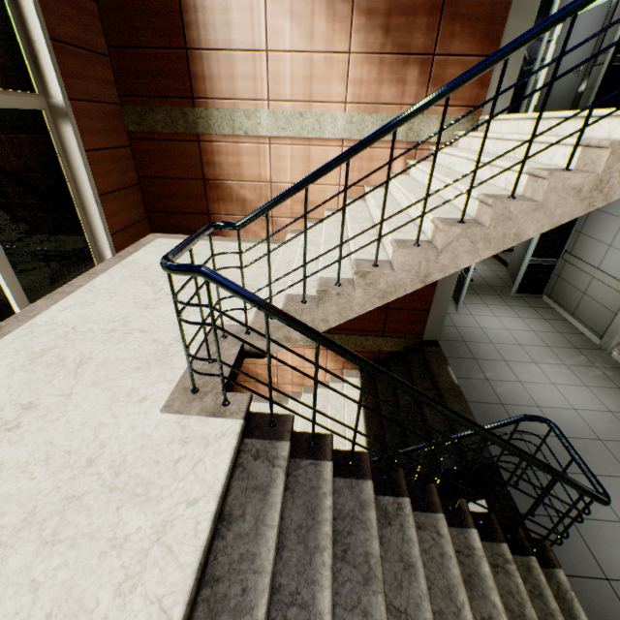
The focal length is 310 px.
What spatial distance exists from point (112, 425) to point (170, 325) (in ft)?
3.56

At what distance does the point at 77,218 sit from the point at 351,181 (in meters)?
3.57

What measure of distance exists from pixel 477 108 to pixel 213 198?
3836 mm

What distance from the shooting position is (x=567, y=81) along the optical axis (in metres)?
6.91

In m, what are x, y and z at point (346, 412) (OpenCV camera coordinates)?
(0.63, 1.76, 5.34)

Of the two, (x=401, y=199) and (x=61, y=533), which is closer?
(x=61, y=533)

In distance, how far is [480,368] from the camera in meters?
5.09

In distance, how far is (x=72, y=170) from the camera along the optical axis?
11.8 feet

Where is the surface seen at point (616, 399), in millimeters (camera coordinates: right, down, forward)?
(4532, 1324, 4582)

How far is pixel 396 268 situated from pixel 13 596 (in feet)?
8.18

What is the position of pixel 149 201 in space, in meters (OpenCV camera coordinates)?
(-2.48, -1.69, 4.80)

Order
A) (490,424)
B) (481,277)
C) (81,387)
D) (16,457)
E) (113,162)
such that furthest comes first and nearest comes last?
(481,277) → (113,162) → (490,424) → (81,387) → (16,457)

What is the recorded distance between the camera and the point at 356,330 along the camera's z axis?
18.9 feet

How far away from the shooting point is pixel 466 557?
2244 mm

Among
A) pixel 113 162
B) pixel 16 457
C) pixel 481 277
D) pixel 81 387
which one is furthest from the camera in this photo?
pixel 481 277

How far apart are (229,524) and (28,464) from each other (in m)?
1.13

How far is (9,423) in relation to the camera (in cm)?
187

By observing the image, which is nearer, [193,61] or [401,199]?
[401,199]

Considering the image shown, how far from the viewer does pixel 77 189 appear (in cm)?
370

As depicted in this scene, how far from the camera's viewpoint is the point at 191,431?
186 centimetres

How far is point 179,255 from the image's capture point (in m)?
1.74

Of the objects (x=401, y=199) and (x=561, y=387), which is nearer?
(x=401, y=199)

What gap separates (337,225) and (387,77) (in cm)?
191
